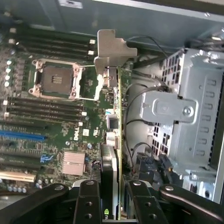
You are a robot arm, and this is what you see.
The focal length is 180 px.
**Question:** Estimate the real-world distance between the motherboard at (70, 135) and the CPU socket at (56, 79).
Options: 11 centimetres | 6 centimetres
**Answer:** 11 centimetres

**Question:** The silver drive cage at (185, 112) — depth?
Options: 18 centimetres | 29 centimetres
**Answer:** 29 centimetres

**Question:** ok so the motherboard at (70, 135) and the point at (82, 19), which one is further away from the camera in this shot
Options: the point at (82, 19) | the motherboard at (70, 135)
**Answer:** the motherboard at (70, 135)

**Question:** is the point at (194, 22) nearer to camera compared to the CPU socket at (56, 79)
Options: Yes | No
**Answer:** Yes

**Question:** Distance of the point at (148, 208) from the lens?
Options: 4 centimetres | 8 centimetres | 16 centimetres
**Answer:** 8 centimetres

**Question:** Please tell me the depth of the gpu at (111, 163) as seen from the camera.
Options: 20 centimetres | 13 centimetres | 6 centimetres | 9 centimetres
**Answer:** 13 centimetres

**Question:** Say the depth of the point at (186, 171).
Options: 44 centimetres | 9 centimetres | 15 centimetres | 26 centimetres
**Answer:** 26 centimetres

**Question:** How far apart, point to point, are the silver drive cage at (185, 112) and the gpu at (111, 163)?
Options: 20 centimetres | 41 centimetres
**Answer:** 20 centimetres

